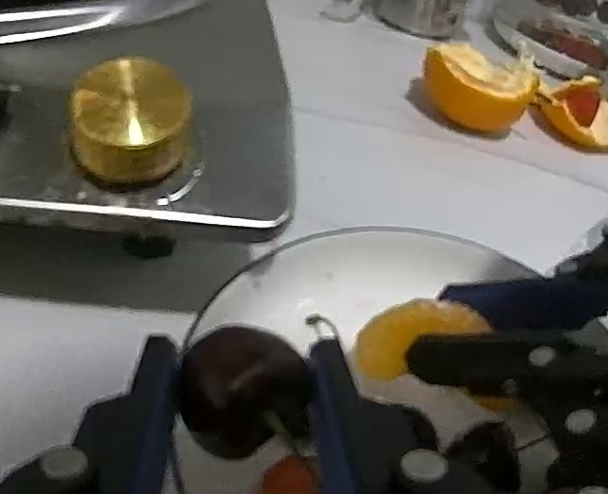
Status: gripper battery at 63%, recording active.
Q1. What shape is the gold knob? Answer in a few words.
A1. A short cylinder

Q2. How far from the camera would you say the surface at column 83, row 140 is?
A2. 0.160 m.

Q3. distance from the dark cherry @ column 238, row 387 to the surface at column 83, row 140?
A3. 0.095 m.

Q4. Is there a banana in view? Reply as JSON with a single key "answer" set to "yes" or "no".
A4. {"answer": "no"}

Q5. When you look at this photo, can you tell me which of the two, the dark cherry @ column 238, row 387 or the surface at column 2, row 472, is positioned farther away from the camera that took it?
A5. The surface at column 2, row 472.

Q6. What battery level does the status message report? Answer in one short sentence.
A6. The gripper battery is at 63%.

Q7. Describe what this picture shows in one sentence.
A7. Black gripper jaws hold a dark cherry and an orange segment over a plate of fruit, with a metal appliance with a gold knob and pieces of orange peel on the white surface nearby.

